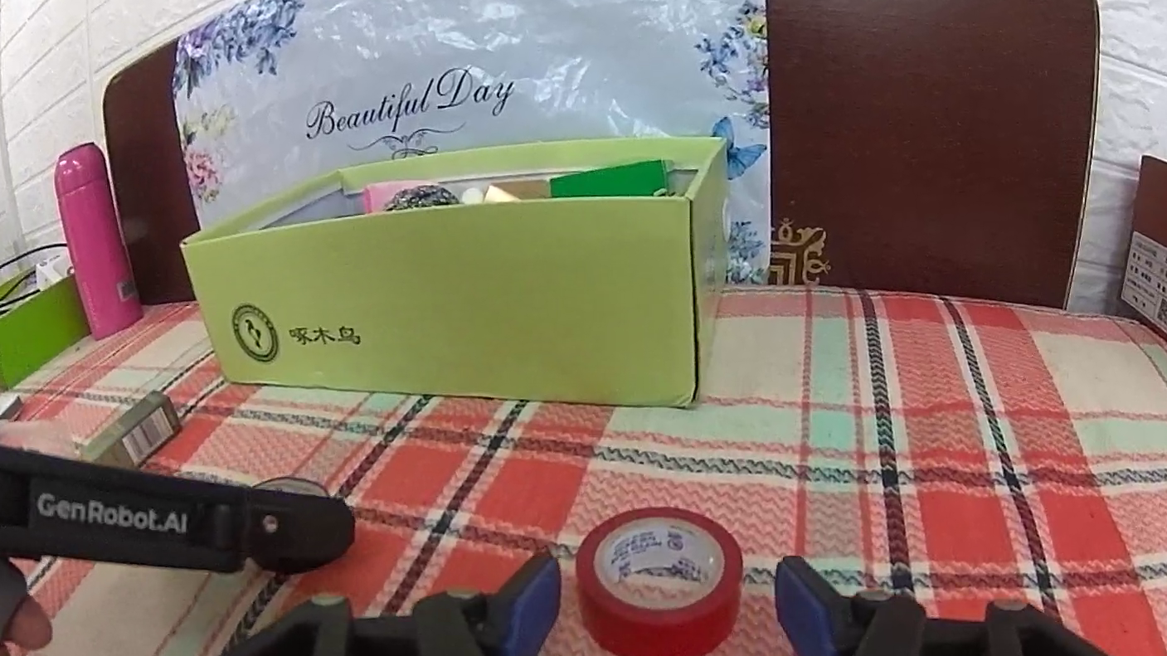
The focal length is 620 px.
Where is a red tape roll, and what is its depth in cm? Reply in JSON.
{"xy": [656, 573], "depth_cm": 17.7}
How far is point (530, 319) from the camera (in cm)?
24.1
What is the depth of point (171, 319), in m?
0.409
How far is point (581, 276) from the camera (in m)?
0.226
